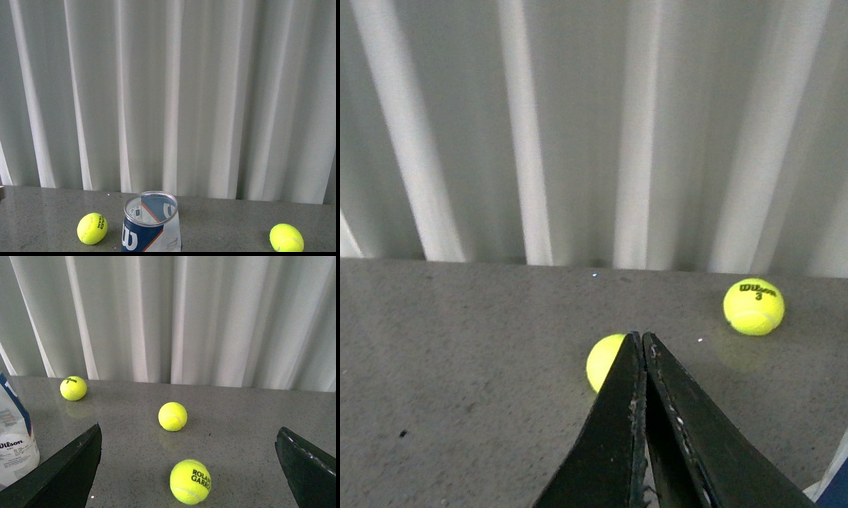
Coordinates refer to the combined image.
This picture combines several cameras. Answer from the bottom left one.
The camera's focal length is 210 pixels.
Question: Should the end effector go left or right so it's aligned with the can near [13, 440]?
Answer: left

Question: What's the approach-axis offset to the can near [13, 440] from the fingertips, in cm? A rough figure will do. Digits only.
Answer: 16

